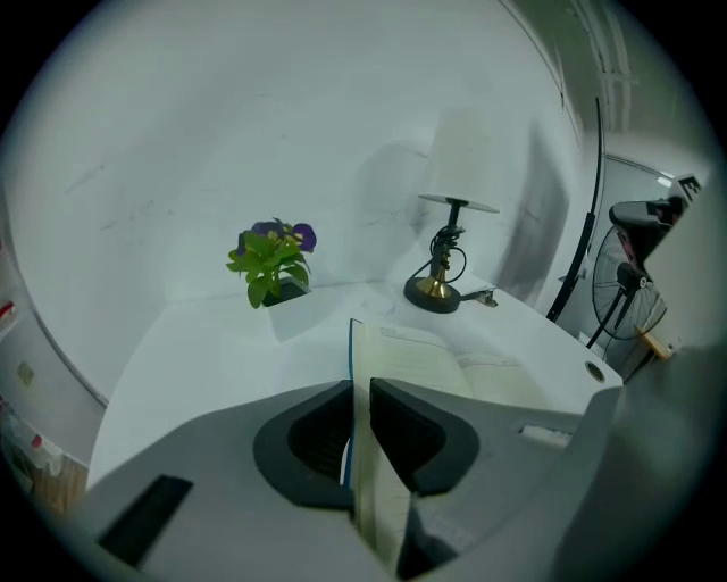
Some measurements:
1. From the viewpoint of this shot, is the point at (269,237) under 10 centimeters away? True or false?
False
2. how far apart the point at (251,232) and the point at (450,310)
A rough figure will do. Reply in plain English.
37 centimeters or so.
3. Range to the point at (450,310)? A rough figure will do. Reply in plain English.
Estimated at 34 centimeters.
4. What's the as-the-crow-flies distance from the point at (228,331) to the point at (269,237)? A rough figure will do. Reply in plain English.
About 17 centimeters, straight-line.
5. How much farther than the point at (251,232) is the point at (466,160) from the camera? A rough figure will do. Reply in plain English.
4 centimeters behind.
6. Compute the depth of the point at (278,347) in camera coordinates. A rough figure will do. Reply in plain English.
About 22 centimeters.
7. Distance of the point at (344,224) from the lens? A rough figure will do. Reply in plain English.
The camera is 34 centimeters from the point at (344,224).
